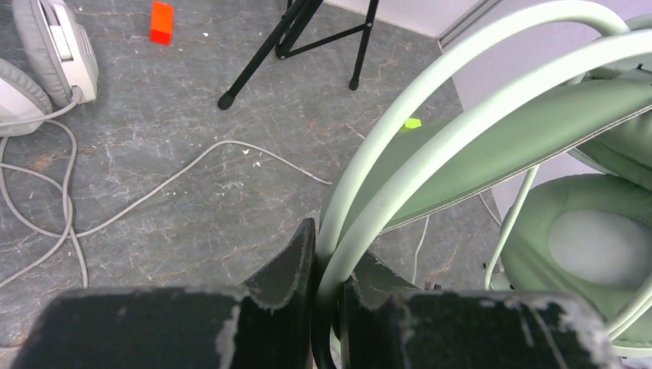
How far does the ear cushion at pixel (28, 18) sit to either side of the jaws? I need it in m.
Maybe 0.278 metres to the left.
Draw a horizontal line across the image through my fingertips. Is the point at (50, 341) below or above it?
The point at (50, 341) appears below the fingertips in the image.
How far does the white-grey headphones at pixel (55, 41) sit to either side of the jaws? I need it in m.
Maybe 0.260 metres to the left.
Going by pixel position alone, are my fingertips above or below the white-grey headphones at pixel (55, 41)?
The fingertips appear below the white-grey headphones at pixel (55, 41) in the shot.
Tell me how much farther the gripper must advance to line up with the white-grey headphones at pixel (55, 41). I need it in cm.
Around 22.7 centimetres to go.
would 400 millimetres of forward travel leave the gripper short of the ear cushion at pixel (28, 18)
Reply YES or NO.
NO
